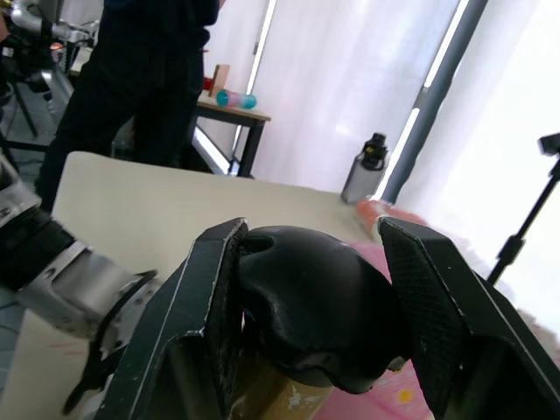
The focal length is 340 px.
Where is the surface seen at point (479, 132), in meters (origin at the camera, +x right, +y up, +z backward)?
(0.533, 0.197, -0.902)

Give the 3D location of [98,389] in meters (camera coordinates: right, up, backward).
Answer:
(-0.129, -0.132, -0.246)

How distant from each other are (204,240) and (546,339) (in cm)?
71.5

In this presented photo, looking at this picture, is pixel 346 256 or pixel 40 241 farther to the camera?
pixel 40 241

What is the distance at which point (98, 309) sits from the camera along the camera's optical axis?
0.260m

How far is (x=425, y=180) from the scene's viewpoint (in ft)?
3.371

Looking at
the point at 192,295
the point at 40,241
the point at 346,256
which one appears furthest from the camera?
the point at 40,241

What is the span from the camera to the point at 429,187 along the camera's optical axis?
1.012m

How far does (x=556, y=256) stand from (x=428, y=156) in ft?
1.416

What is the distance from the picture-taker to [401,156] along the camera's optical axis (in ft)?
3.565

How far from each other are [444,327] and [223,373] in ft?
0.139

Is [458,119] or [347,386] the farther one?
[458,119]

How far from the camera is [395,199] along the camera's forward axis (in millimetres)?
1102

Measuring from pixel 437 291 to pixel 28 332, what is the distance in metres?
0.377

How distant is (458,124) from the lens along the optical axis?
0.956 metres

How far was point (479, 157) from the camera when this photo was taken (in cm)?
89.2

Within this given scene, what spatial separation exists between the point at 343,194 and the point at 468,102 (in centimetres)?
42.6

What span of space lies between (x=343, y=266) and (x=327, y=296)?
0.011 meters

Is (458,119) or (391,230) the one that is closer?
(391,230)

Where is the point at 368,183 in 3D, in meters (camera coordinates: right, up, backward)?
(0.241, 0.062, -0.917)

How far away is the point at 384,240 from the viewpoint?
92 mm

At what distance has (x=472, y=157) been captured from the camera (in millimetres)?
909

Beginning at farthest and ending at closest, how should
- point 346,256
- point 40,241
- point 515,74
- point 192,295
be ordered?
point 515,74 > point 40,241 > point 346,256 > point 192,295
